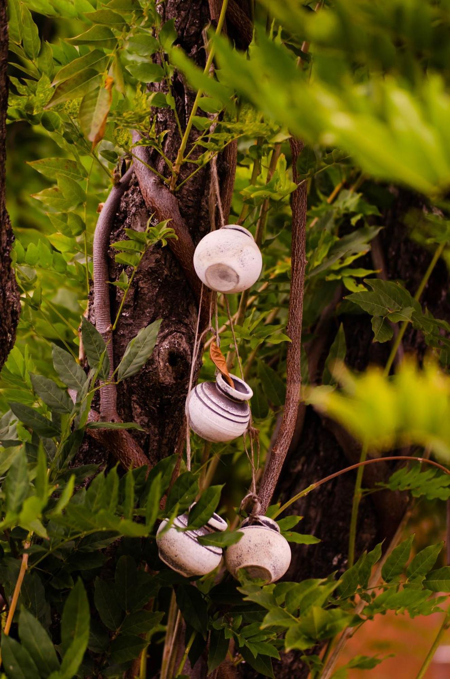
1. Compared with the surface at (268, 294), is the pointed green leaf at (139, 350) closer to the camera?
yes
2. Work out how far the brown stem at (291, 333) is from the white ceramic pot at (228, 259). Give it in inches.
around 7.2 inches
3. Calculate the distance from the green leaf at (75, 617) to the surface at (163, 187). Give it in inches.
around 20.9 inches
4. From the camera, how far is the brown stem at (291, 333)? Give it in inches.
around 45.2 inches
5. Which sits in front relative to the camera, the green leaf at (75, 617) or the surface at (163, 187)?
the green leaf at (75, 617)
6. Estimate depth: the hanging clay pot at (189, 546). Give it in inches.
around 38.1 inches
7. Distance from the hanging clay pot at (189, 546) to the pointed green leaf at (139, 350)? Give it in inches.
around 9.1 inches
